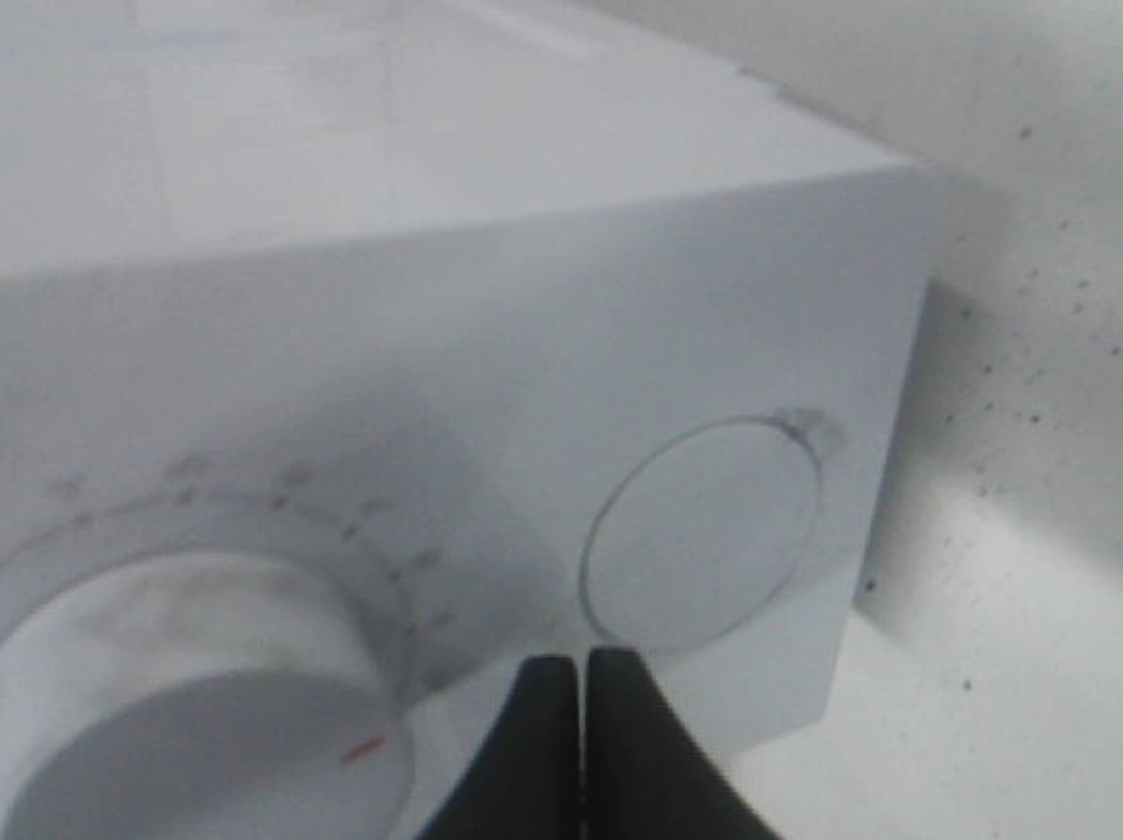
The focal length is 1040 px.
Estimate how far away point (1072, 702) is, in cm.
13.6
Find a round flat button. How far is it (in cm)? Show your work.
Position in the image: (702, 536)
Edge pixels: (611, 638), (792, 432)
Apparent size = sqrt((792 - 611)**2 + (638 - 432)**2) = 274 px
Actual size ~ 3.2 cm
Depth = focal length * actual size / apparent size = 1040 * 3.2 / 274 = 12.1 cm
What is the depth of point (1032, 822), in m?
0.146
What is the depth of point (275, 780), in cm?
9.2
